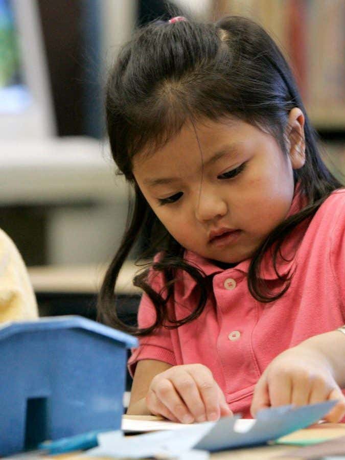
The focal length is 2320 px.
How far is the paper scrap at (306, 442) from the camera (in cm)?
166.7
